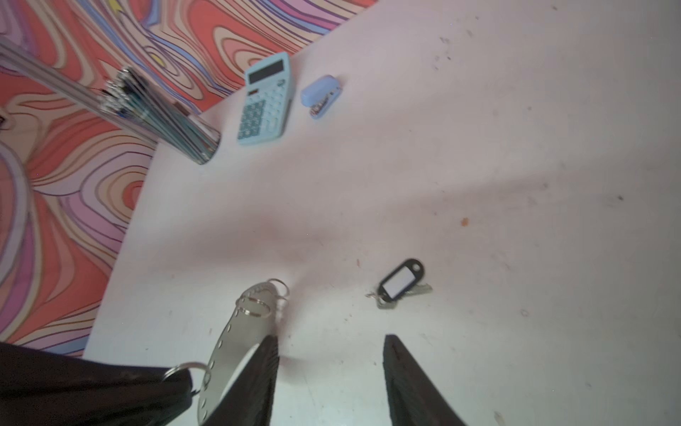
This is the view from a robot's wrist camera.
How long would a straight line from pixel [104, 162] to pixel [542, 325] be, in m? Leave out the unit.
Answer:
0.964
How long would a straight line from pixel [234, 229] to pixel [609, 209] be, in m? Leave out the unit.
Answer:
0.434
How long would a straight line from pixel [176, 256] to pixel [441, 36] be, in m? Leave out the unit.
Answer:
0.559
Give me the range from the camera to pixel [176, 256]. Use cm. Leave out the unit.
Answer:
46.7
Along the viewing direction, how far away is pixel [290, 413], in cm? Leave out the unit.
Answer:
24.7
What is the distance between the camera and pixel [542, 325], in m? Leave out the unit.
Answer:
0.174
